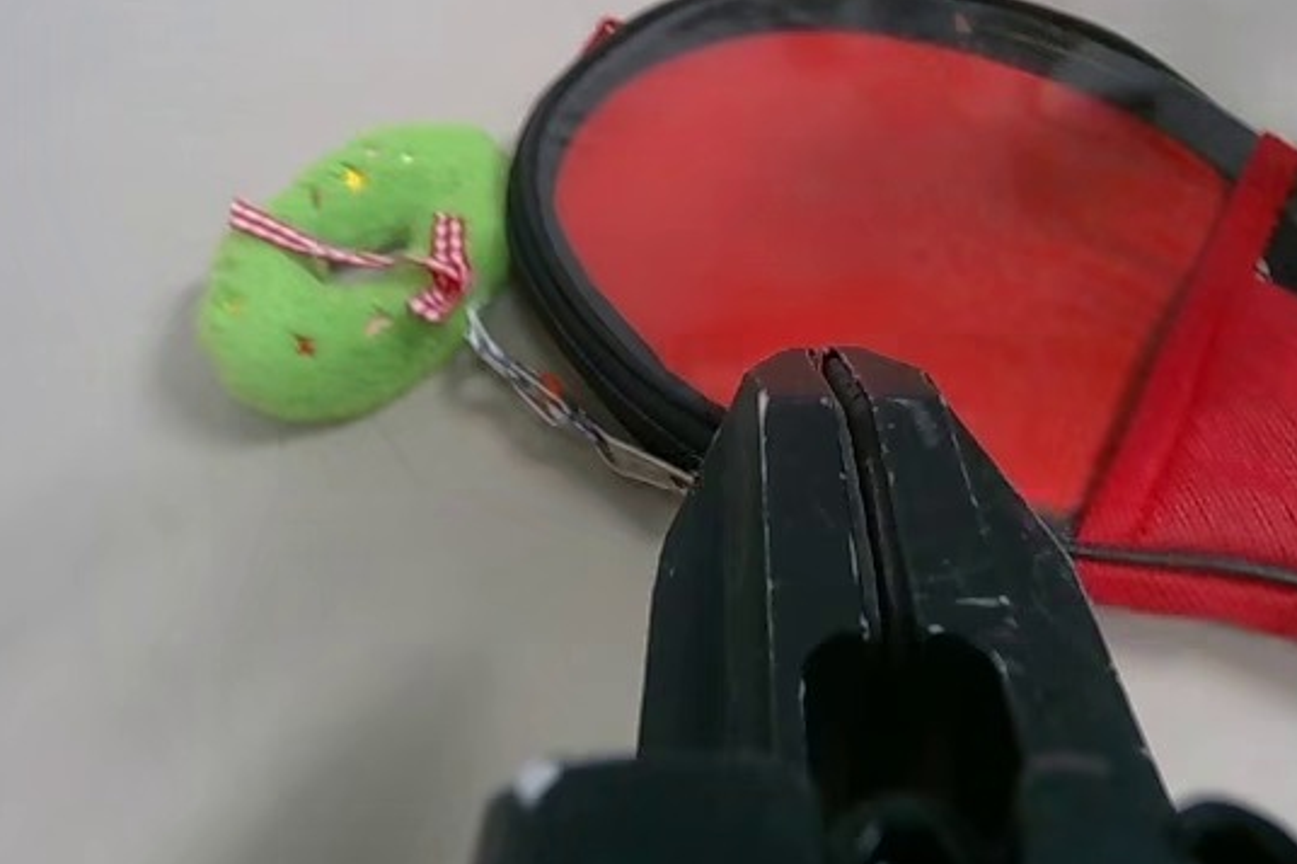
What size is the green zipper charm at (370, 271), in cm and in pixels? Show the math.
True size ≈ 6.5 cm
Edges: (212, 361), (504, 196)
Size in pixels = √((504 - 212)² + (361 - 196)²) = 335 px
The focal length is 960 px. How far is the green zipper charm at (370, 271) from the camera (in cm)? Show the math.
Depth = focal length × true size / size in pixels = 960 × 6.5 / 335 = 18.6 cm
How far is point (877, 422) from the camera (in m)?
0.074
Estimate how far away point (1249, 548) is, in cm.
15.5
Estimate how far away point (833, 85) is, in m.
0.254
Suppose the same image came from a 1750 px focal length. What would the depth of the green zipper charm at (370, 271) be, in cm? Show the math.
Depth = focal length × true size / size in pixels = 1750 × 6.5 / 335 = 34.0 cm
